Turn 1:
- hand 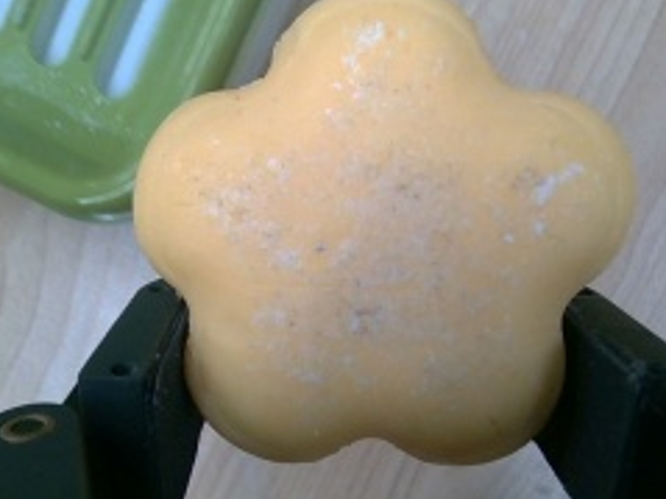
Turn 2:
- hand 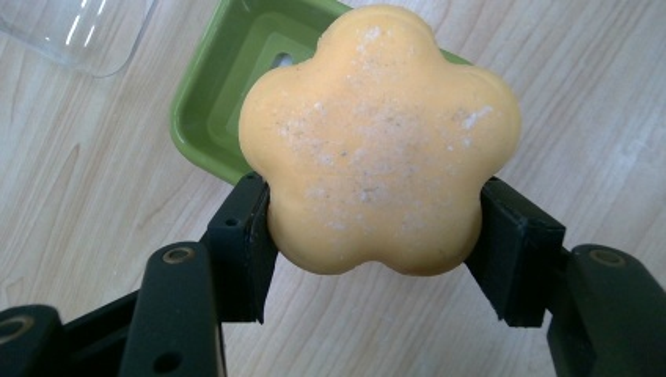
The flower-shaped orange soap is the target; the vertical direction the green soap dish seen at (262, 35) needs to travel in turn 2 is down.
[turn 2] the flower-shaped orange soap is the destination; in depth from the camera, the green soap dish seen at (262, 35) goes closer
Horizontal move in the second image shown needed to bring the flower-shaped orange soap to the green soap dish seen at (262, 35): left.
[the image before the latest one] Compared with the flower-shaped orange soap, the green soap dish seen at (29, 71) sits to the left in the photo.
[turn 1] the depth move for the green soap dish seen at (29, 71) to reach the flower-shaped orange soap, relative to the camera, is closer
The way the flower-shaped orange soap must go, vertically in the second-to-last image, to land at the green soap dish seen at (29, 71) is up.
